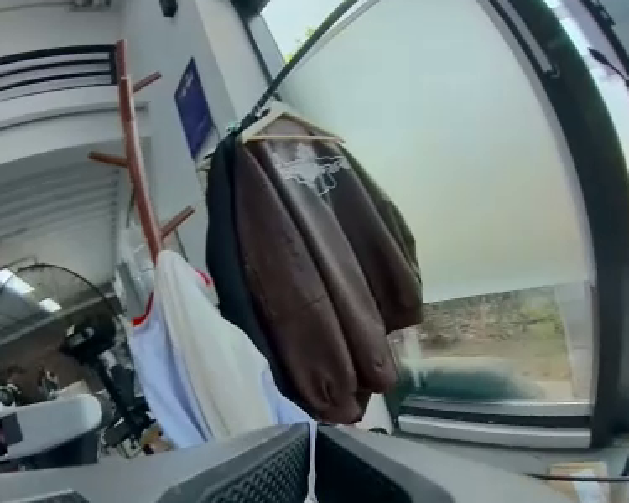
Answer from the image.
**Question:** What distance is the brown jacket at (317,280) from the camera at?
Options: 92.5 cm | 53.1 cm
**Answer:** 53.1 cm

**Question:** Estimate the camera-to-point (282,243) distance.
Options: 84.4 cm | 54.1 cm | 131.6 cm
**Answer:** 54.1 cm

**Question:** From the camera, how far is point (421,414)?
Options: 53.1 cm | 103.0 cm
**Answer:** 103.0 cm

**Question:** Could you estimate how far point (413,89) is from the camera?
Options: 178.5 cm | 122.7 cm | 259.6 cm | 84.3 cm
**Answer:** 84.3 cm

